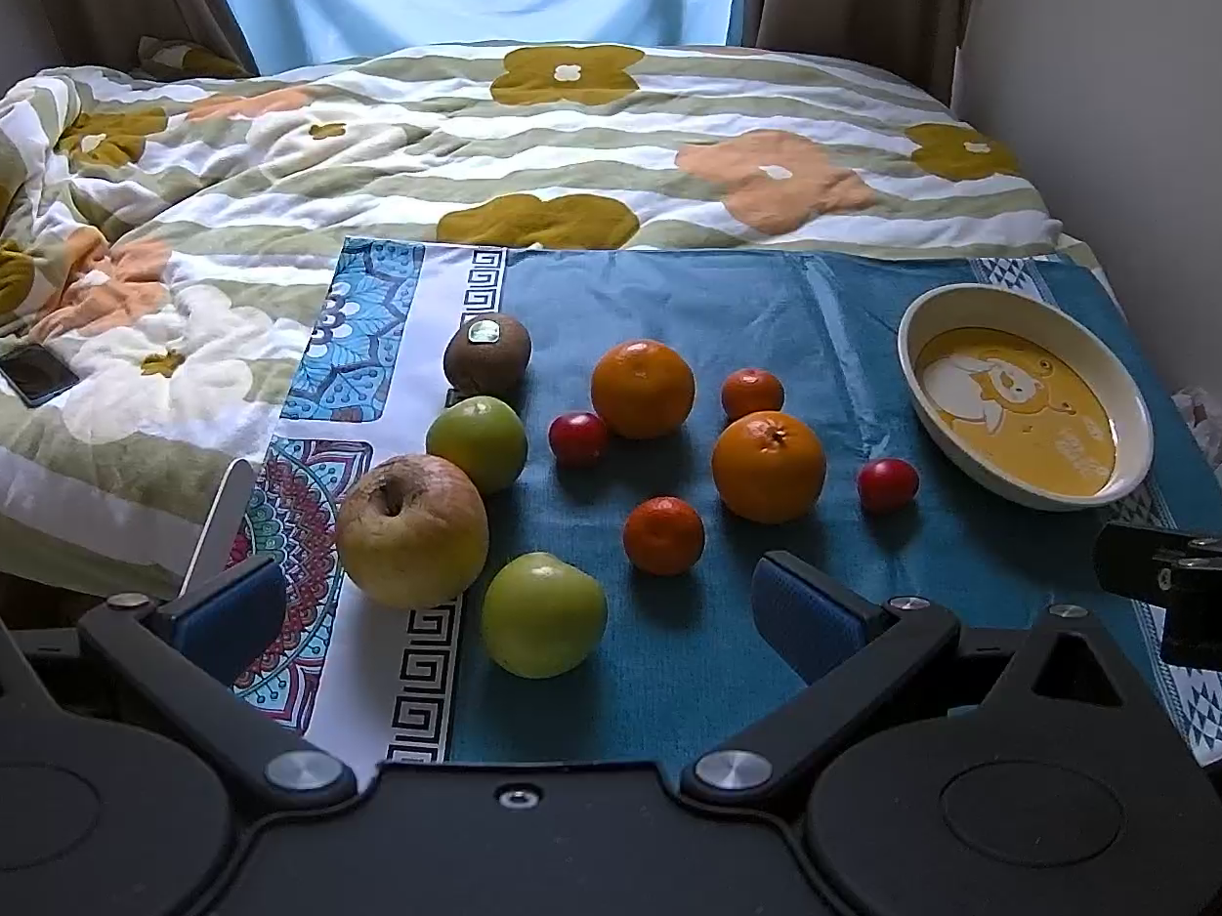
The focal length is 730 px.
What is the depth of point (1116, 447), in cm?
37.2
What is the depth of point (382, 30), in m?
1.592
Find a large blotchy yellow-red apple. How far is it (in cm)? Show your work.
Pixel: (414, 529)
Edges: (412, 454), (412, 609)
Apparent span = 609 − 454 = 155 px
Physical span ≈ 7.2 cm
Distance = focal length × physical span ÷ apparent span = 730 × 7.2 ÷ 155 = 33.9 cm
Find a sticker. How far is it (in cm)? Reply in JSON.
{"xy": [484, 331], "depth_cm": 43.9}
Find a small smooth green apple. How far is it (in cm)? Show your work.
Pixel: (541, 611)
Edges: (512, 674), (569, 565)
Apparent span = √((569 − 512)² + (674 − 565)²) = 123 px
Physical span ≈ 5.4 cm
Distance = focal length × physical span ÷ apparent span = 730 × 5.4 ÷ 123 = 32.0 cm
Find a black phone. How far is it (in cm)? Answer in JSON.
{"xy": [35, 373], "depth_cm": 77.9}
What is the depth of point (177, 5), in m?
1.440
